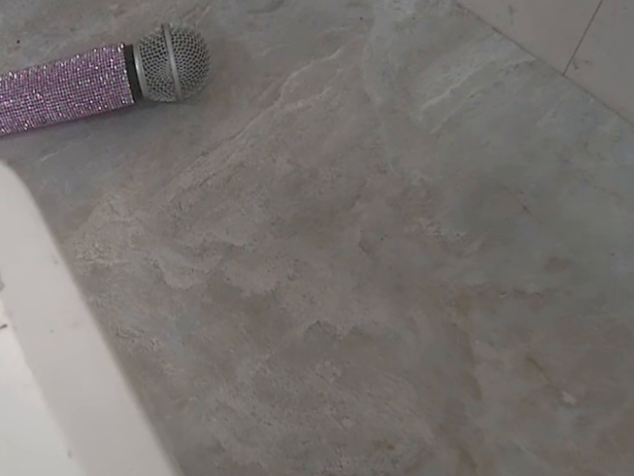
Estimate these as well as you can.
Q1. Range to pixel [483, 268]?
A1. 43.7 centimeters

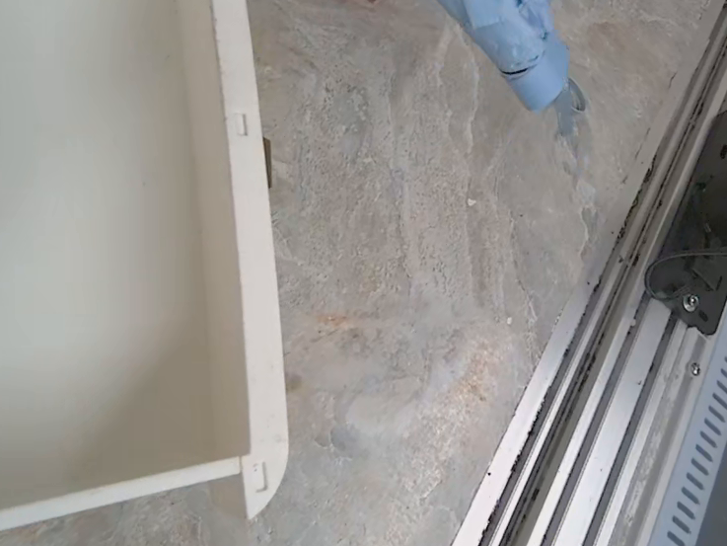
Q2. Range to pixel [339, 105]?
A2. 44.5 centimeters

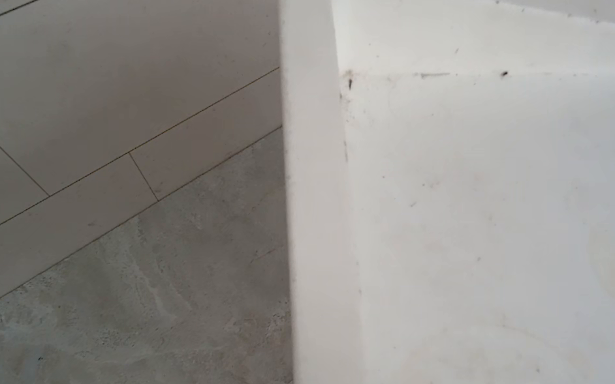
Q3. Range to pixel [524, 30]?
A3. 15.2 centimeters

